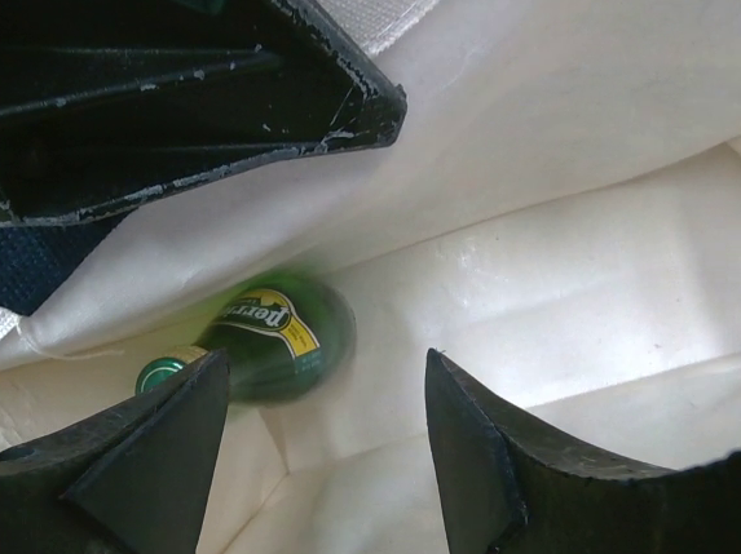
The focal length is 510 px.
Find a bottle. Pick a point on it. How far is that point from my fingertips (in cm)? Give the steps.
Where the fingertips would meet: at (324, 362), depth: about 14.9 cm
Bottle: at (285, 333), depth: about 22.5 cm
Forward = object depth - fingertip depth = 22.5 - 14.9 = 7.6 cm
Right of the fingertips: about -2.0 cm
Down from the fingertips: about -0.3 cm
Total distance = sqrt(forward^2 + right^2 + down^2) = sqrt(7.6^2 + (-2.0)^2 + (-0.3)^2) = 7.9 cm
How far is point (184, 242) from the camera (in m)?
0.13
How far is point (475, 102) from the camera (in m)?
0.15
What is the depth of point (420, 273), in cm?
32.7
